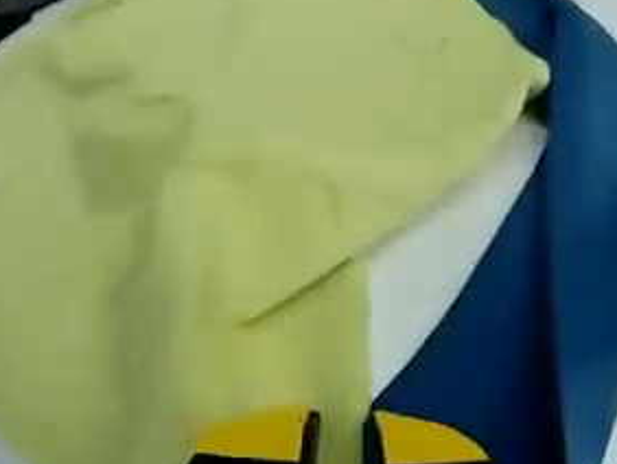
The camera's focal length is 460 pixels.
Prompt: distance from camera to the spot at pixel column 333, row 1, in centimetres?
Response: 27.4 cm

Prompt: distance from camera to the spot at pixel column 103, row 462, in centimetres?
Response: 11.4 cm

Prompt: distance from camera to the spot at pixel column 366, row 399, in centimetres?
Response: 12.5 cm

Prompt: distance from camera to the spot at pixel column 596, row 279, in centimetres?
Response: 13.9 cm

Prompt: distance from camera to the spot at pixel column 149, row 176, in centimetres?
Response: 18.3 cm

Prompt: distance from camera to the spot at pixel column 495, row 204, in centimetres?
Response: 16.8 cm

